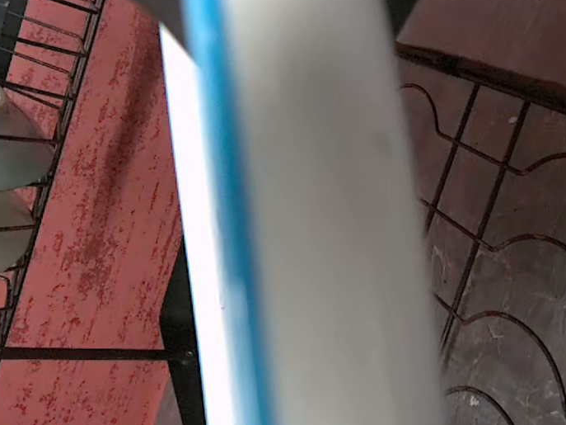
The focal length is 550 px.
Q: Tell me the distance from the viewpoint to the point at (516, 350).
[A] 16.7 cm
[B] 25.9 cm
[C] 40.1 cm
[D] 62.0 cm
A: B
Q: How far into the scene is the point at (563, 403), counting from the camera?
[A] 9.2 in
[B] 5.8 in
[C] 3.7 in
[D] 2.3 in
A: A
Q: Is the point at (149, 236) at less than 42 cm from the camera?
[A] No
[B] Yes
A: A
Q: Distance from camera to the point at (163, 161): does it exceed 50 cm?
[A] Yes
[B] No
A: A
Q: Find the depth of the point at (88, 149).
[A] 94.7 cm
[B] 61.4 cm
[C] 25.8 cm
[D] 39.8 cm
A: B
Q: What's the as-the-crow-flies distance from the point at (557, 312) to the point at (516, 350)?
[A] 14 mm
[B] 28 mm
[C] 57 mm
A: B
